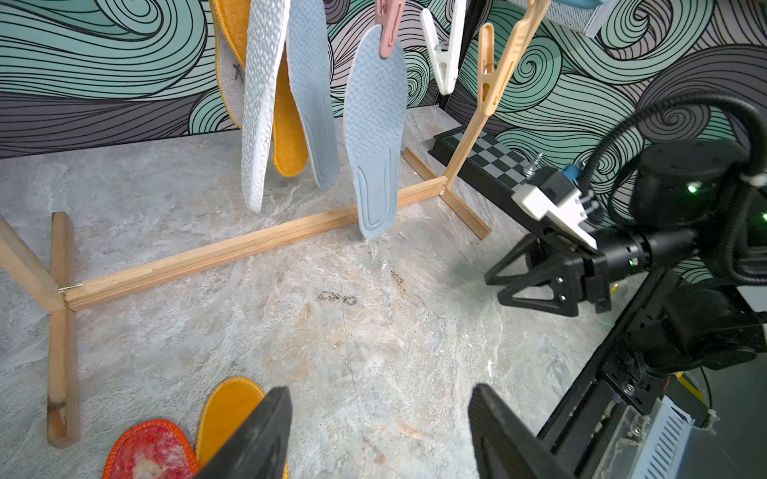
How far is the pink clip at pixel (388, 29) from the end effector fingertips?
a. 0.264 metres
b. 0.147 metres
a.
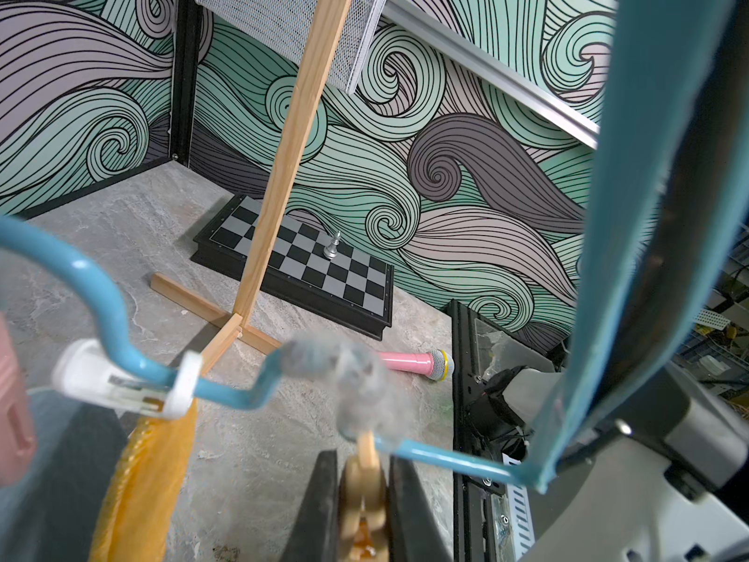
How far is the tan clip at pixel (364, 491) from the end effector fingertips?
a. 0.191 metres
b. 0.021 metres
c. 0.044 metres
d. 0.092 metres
b.
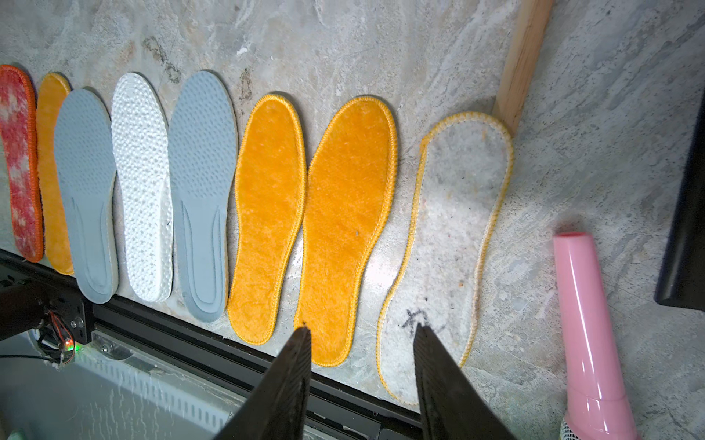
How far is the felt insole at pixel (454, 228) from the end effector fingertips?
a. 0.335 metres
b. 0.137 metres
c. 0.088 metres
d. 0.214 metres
b.
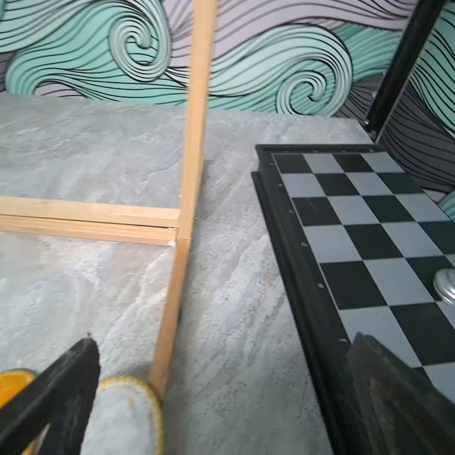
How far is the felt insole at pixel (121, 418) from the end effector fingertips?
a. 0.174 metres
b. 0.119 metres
b.
